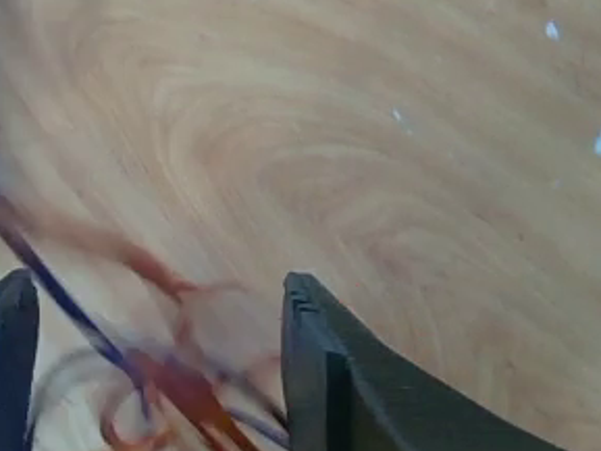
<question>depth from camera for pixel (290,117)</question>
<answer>Somewhere near 9.0 in.</answer>
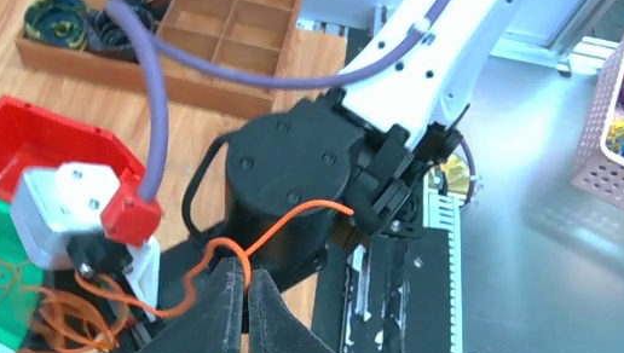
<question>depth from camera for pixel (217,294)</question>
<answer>Somewhere near 4.4 in.</answer>
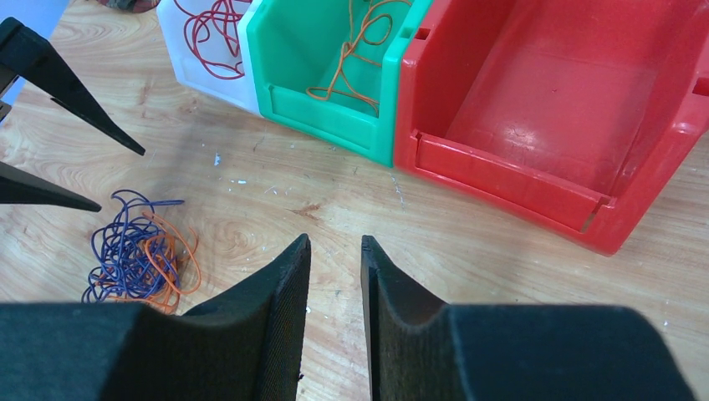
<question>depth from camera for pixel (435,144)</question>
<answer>Somewhere near 7.7 in.</answer>
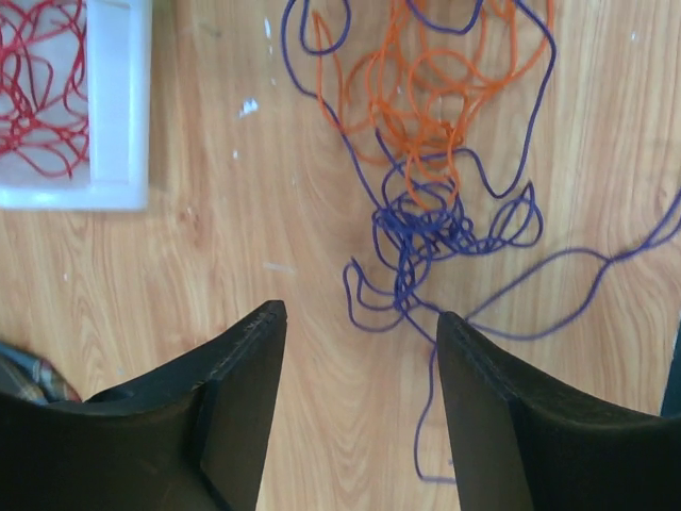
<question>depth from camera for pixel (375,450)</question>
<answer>Somewhere near 11.5 in.</answer>
